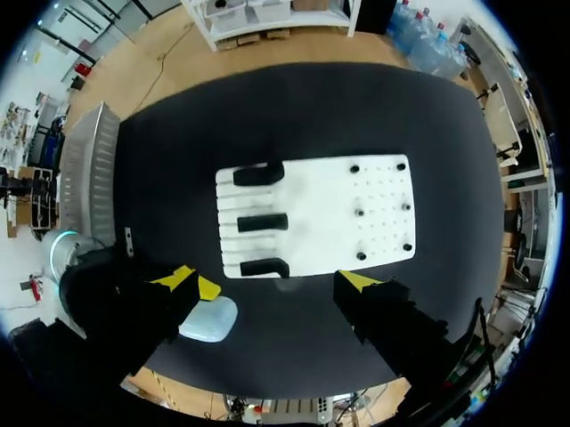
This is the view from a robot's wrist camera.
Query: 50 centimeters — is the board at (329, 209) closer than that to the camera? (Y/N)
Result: Y
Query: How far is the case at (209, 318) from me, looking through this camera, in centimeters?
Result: Approx. 11.2 centimeters
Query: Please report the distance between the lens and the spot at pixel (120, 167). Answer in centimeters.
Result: Approx. 30.0 centimeters
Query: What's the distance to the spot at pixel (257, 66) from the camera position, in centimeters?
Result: Approx. 105.3 centimeters
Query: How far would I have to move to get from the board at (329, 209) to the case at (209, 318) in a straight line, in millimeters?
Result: Approx. 196 millimeters
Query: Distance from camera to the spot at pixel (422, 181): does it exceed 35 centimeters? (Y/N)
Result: N
